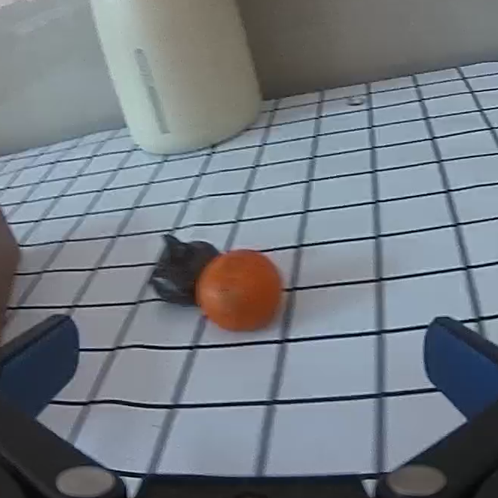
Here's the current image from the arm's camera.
Q: In a top-bottom mirrored copy of this photo, which side shows the cream thermos jug @ (x=172, y=35), left or right?
A: Left.
Q: Considering only the cream thermos jug @ (x=172, y=35) and the small orange @ (x=239, y=290), is the small orange @ (x=239, y=290) in the foreground or the background?
A: The foreground.
Q: After applying np.flipud to the image, which would appear higher, the small orange @ (x=239, y=290) or the cream thermos jug @ (x=172, y=35)?
A: The small orange.
Q: Looking from the bottom of the picture upward, is the cream thermos jug @ (x=172, y=35) seen earlier than the small orange @ (x=239, y=290)?
A: No.
Q: If this photo were mirrored left to right, would the cream thermos jug @ (x=172, y=35) end up on the right half?
A: Yes.
